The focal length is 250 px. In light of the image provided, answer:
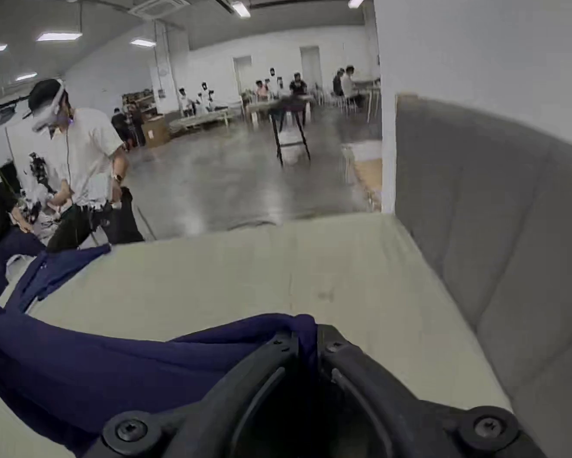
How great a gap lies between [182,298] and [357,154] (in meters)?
2.66

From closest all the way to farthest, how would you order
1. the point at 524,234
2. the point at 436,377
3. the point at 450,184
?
1. the point at 524,234
2. the point at 436,377
3. the point at 450,184

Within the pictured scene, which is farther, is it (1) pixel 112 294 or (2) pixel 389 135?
(2) pixel 389 135

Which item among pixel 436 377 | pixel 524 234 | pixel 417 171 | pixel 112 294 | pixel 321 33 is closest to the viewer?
pixel 524 234

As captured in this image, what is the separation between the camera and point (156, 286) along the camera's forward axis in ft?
2.09

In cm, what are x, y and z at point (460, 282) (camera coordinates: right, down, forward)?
(33.1, 10.7, 38.8)

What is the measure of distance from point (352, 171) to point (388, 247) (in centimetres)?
190.1

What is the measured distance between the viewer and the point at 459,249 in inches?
15.03

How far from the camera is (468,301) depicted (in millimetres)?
358

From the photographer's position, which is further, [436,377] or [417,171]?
[417,171]

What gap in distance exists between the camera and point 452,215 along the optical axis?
1.289 ft

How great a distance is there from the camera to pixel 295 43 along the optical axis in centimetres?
543.7

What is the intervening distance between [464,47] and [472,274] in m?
0.48

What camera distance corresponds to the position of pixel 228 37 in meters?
5.34

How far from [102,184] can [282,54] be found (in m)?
6.45

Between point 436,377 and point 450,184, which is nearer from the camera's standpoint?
point 436,377

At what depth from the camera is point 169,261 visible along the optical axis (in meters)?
0.73

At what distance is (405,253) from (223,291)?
0.48 metres

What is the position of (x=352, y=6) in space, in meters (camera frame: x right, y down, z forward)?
(1.688, -6.211, 4.839)

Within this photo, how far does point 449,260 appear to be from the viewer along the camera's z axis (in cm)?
42.2

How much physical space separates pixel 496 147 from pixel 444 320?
1.113ft

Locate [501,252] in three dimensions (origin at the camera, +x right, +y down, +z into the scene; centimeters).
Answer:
(30.9, 3.8, 26.4)

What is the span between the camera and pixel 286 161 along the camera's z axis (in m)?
2.82
